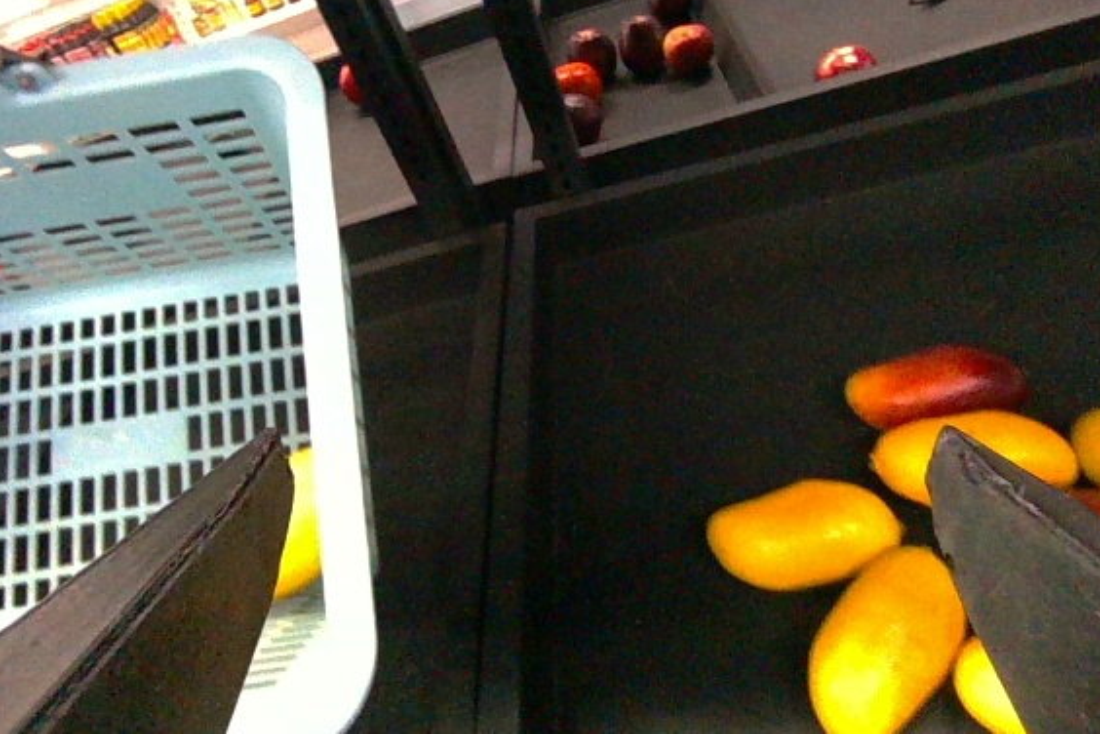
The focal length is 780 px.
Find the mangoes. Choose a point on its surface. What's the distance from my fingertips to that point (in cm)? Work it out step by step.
Where the fingertips would meet: at (588, 449), depth ≈ 10.0 cm
Mangoes: at (810, 531), depth ≈ 49.3 cm
Ahead = object depth − fingertip depth = 49.3 − 10.0 = 39.3 cm
Right of the fingertips ≈ 17.2 cm
Down from the fingertips ≈ 14.1 cm
Total distance = √(ahead² + right² + down²) = √(39.3² + 17.2² + 14.1²) = 45.2 cm
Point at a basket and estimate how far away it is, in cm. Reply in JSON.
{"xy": [322, 385], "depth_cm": 30.7}
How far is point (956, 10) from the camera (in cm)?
98.3
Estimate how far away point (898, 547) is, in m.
0.481
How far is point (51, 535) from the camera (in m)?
0.481
